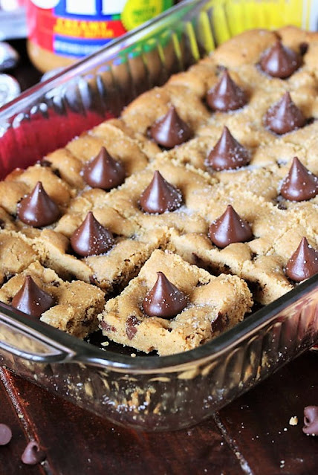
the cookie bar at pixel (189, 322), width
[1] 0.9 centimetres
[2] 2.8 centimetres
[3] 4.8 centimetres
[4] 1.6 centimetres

3

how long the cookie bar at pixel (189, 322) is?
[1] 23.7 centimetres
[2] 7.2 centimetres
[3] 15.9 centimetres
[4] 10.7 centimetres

2

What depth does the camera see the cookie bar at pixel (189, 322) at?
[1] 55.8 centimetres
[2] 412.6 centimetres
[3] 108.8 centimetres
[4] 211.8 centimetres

1

